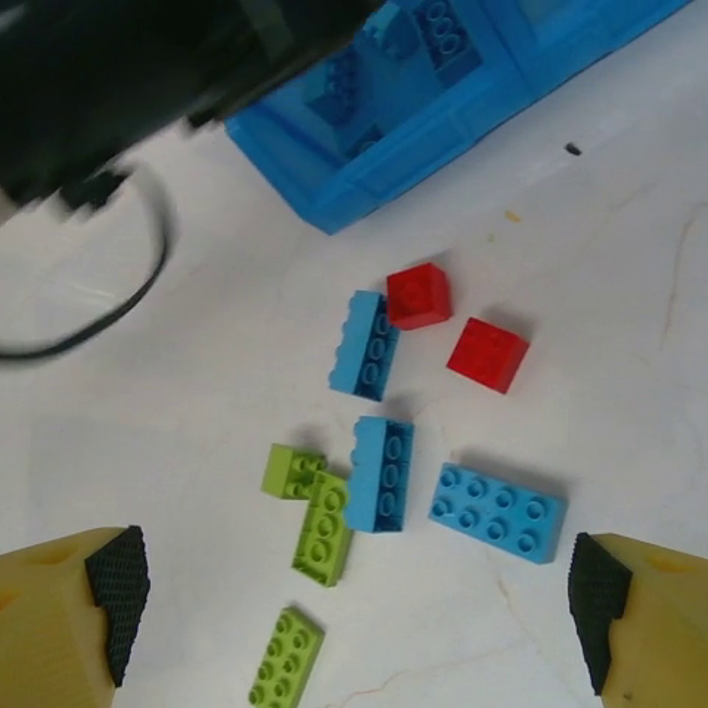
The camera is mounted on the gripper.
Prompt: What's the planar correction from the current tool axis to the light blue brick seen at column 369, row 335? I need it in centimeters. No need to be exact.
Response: In the gripper frame, pointing the fingers straight at the light blue brick seen at column 369, row 335 calls for a shift of 1 centimeter to the right and 7 centimeters down.

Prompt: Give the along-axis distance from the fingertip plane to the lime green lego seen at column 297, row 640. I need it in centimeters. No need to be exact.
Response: 17 centimeters forward.

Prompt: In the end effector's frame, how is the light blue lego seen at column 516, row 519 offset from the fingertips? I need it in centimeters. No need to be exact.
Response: The hand-frame displacement from the fingertips to the light blue lego seen at column 516, row 519 is 8 centimeters to the right, 13 centimeters down and 15 centimeters forward.

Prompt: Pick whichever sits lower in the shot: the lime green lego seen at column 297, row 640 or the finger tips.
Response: In the shot, the lime green lego seen at column 297, row 640 appears lower than the finger tips.

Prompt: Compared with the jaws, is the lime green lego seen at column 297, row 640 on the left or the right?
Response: Left, no doubt.

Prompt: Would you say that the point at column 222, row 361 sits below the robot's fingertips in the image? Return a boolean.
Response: False.

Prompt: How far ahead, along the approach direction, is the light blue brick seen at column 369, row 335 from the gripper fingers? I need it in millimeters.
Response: About 246 millimeters.

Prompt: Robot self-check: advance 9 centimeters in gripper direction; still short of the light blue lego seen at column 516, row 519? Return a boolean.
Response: True

